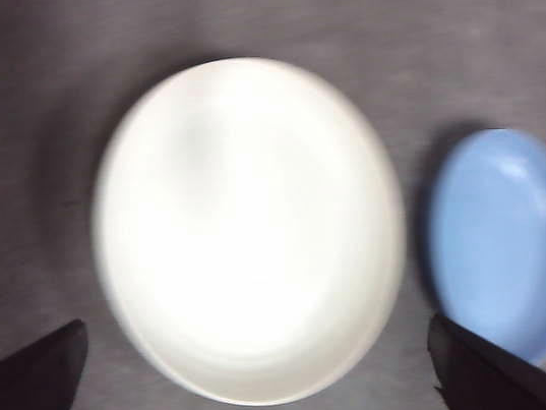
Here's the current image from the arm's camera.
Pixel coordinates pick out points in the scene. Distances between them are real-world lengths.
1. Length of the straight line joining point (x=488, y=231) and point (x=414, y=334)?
Roughly 11.8 cm
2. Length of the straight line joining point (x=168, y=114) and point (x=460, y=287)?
Roughly 26.9 cm
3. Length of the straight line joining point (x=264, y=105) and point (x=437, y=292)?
Roughly 19.9 cm
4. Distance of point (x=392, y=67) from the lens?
Roughly 36.6 cm
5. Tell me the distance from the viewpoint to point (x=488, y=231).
Roughly 40.3 cm
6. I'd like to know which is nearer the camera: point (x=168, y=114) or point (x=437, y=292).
Point (x=168, y=114)
